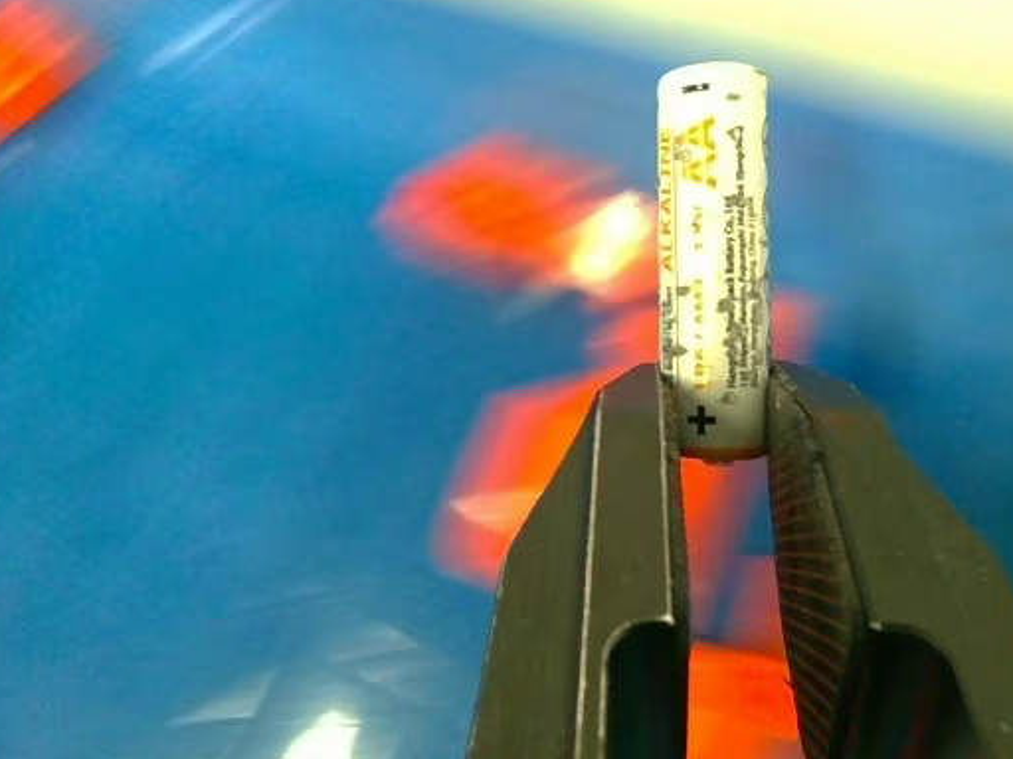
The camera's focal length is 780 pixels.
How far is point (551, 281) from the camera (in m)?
0.17
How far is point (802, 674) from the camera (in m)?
0.07
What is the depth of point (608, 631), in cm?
5.9
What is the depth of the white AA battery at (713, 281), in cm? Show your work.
Real size ≈ 4.9 cm
Edges: (710, 64), (717, 459)
Apparent size = √((717 − 710)² + (459 − 64)²) = 395 px
Distance from the camera = focal length × real size / apparent size = 780 × 4.9 / 395 = 9.7 cm
